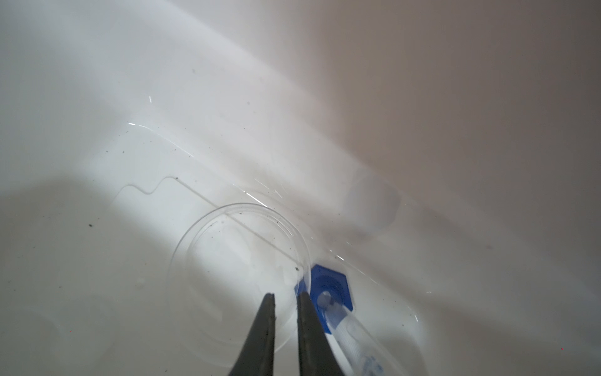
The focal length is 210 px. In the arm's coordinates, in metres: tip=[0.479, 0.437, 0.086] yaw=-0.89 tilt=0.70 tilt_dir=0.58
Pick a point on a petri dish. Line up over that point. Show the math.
Petri dish: pixel (241, 255)
Where the gripper would land: (276, 277)
Gap right in the image ≈ -0.026 m
Gap up in the image ≈ 0.015 m
Image right, in the arm's axes = (cos(yaw), sin(yaw)) = (cos(-0.89), sin(-0.89)) = (0.629, -0.777)
Image up, in the arm's axes = (-sin(yaw), cos(yaw)) = (0.777, 0.629)
Move = gap right * image right + gap up * image up = -0.026 * (0.629, -0.777) + 0.015 * (0.777, 0.629) = (-0.005, 0.030) m
Goal = tip + move = (0.479, 0.437) + (-0.005, 0.030) = (0.474, 0.467) m
Length of the move = sqrt((-0.005)^2 + 0.030^2) = 0.030 m
Already lined up (within 0.02 m)? 0.030 >= 0.02, so no
